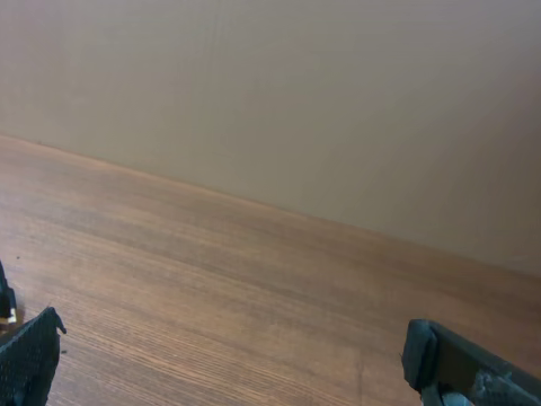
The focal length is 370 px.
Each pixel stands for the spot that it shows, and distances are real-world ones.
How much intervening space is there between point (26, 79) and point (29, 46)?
59 millimetres

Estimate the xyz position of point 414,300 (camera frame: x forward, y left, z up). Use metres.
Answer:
(0.474, -0.179, -0.122)

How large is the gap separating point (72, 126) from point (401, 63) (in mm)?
565

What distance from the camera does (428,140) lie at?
56.8 centimetres

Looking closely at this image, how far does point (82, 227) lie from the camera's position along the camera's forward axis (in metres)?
0.450

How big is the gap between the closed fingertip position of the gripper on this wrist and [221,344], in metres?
0.259

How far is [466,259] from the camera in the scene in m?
0.616

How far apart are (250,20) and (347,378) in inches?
19.09

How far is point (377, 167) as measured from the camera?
594 millimetres

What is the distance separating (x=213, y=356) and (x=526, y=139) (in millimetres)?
525

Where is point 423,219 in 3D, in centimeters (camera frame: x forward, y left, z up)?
(61.5, -24.5, -2.6)

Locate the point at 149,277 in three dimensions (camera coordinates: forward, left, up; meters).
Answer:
(0.392, 0.134, -0.082)

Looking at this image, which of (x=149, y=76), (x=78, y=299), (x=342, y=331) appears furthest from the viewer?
(x=149, y=76)

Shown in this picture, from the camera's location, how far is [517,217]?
0.593 m

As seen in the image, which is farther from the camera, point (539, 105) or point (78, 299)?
point (539, 105)

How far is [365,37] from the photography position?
1.732 feet

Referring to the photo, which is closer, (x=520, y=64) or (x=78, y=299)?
(x=78, y=299)

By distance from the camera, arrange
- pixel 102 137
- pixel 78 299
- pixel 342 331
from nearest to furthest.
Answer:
pixel 78 299
pixel 342 331
pixel 102 137

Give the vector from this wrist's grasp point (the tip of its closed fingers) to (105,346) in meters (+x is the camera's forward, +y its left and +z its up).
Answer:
(0.205, 0.132, -0.088)

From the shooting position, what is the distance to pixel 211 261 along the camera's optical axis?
448 mm

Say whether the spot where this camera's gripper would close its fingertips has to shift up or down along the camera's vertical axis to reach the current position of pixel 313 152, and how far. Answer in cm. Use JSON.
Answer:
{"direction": "up", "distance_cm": 11.6}

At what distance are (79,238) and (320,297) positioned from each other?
0.979ft

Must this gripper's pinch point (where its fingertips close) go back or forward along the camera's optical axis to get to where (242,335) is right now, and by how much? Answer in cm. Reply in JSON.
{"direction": "forward", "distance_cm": 25.5}

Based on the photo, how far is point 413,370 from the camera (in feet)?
0.318

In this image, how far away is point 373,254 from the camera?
560 millimetres

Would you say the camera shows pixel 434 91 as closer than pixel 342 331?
No

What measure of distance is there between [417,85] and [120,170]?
49.9cm
